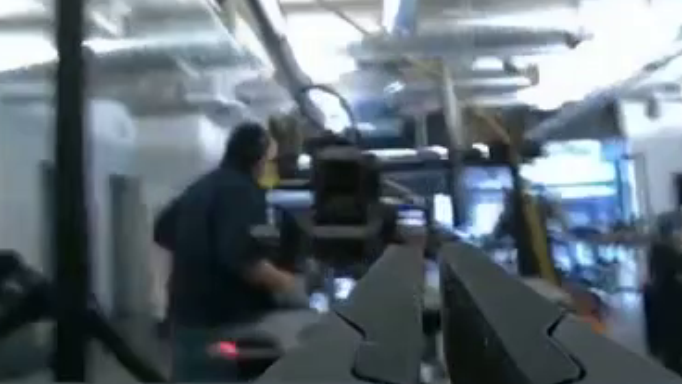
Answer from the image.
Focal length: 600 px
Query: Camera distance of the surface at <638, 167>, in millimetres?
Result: 4960 mm.
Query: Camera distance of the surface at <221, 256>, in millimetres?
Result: 2109 mm.
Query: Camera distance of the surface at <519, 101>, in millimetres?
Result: 5250 mm.
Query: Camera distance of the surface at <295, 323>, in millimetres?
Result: 1528 mm.
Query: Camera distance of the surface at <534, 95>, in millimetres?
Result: 5256 mm.
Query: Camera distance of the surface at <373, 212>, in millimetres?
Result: 615 mm.
